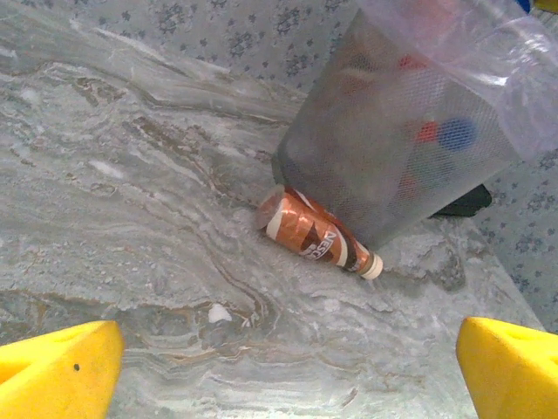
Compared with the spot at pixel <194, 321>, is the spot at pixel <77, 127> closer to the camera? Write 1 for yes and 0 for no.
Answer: 0
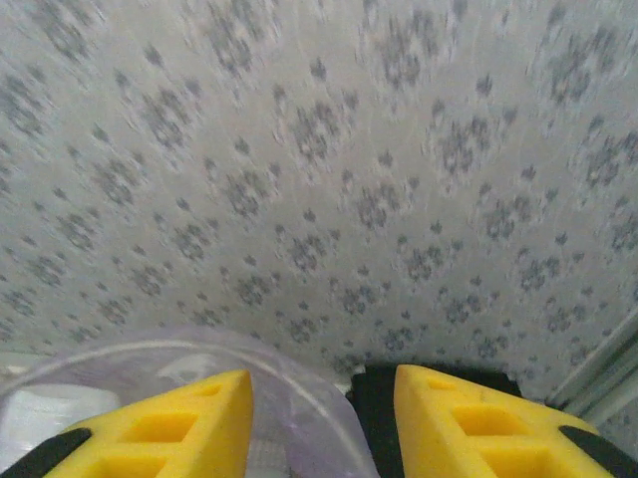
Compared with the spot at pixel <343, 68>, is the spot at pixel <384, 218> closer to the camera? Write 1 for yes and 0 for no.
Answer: 0
